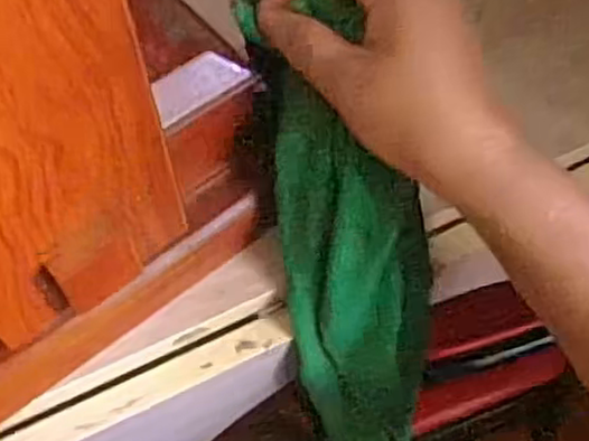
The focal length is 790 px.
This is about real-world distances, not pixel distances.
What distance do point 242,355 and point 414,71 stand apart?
0.174 m

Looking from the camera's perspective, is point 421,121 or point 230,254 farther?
point 230,254

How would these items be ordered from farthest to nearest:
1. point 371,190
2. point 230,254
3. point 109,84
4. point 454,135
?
point 230,254 > point 371,190 > point 454,135 > point 109,84

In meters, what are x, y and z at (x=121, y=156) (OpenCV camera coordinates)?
(-0.070, -0.026, 0.327)

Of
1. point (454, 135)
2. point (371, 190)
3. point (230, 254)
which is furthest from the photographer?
point (230, 254)

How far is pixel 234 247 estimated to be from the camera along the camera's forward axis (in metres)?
0.412

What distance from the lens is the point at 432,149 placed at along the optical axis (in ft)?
1.098

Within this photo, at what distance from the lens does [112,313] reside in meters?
0.385

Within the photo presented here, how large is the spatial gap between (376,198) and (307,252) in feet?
0.155

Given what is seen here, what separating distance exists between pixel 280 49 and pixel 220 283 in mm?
124

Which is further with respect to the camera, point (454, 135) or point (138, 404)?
point (138, 404)

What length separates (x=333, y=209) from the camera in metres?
0.382

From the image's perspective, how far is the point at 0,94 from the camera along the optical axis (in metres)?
0.268

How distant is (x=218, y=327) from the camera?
416mm

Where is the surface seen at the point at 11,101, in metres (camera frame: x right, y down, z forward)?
(-0.095, -0.040, 0.274)

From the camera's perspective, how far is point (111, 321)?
38.7 centimetres

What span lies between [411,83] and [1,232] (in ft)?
0.572

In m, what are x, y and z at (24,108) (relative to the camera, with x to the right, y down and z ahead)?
(-0.093, -0.038, 0.279)

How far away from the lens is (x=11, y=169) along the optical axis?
29.3 cm

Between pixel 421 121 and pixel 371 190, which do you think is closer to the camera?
pixel 421 121

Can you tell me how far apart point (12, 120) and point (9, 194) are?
0.033 m

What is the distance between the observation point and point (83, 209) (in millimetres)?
334

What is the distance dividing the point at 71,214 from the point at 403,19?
0.160 meters
